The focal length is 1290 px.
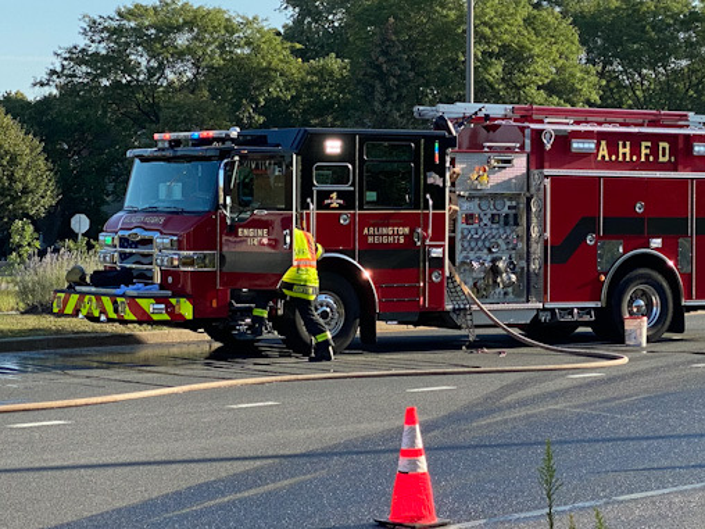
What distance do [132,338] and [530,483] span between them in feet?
34.6

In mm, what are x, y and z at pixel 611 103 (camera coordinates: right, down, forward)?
(14705, -9147, 73177)

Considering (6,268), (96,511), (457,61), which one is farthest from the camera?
(457,61)

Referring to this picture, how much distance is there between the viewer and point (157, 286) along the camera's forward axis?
1578cm

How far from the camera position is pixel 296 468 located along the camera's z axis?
29.0 ft

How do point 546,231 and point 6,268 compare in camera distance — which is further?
point 6,268

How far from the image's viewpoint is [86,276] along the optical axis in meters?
18.3

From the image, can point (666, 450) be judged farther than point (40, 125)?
No

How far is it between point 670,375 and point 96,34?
191 feet

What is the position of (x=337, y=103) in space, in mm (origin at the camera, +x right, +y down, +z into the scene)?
(-789, -8726, 70018)

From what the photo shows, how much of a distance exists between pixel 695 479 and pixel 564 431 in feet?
6.88

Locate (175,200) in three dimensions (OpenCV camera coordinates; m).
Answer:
(-2.20, -0.79, 16.09)

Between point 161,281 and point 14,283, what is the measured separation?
6.92 meters

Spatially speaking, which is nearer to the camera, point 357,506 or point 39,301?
point 357,506

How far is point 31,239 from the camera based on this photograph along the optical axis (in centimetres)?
2631

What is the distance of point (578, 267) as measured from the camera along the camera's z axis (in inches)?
701

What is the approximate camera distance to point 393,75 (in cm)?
6217

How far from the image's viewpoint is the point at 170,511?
7543mm

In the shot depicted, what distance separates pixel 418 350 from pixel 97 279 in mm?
4411

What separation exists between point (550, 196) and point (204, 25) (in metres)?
52.1

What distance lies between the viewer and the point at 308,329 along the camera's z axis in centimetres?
1534

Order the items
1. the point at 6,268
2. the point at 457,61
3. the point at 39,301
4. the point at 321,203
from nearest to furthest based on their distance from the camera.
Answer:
the point at 321,203, the point at 39,301, the point at 6,268, the point at 457,61

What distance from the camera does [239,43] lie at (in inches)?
2700
